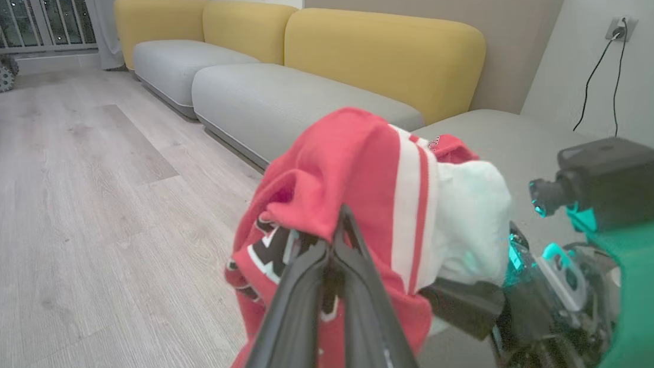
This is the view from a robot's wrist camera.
Prompt: what depth is the wall socket at (619, 28) at
In cm, please. Reply in plain English.
Response: Somewhere near 102.1 cm.

Prompt: Checking: how far is the spot at pixel (187, 193) from my camera right now in cm? Reply in plain English.
Response: It's roughly 115.8 cm from the lens.

Prompt: Could you work out the distance between the spot at pixel (78, 24) and the wall socket at (619, 28) in cm? Reply in plain English.
Response: That's roughly 415.9 cm.

Prompt: Check if the spot at pixel (628, 47) is closer to camera than the spot at pixel (78, 24).
Response: Yep

Prompt: In this photo, does the spot at pixel (56, 243) lie less than 50 cm from the point the shot was taken from?
Response: Nope

